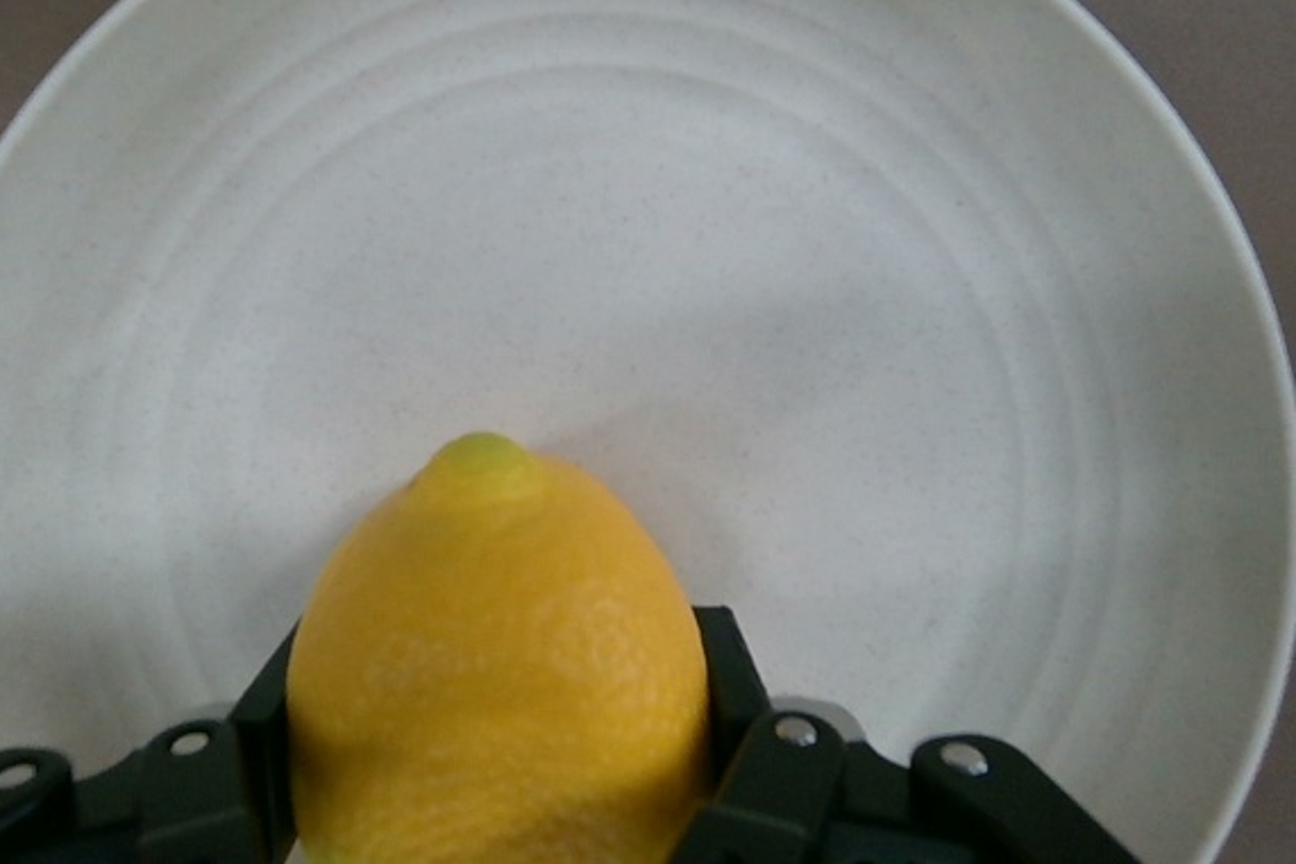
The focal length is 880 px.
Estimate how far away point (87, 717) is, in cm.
15.3
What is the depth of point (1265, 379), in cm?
13.9
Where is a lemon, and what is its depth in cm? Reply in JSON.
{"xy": [495, 670], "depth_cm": 10.9}
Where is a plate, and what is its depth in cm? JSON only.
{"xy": [668, 155], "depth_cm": 16.4}
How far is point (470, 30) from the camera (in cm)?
15.6
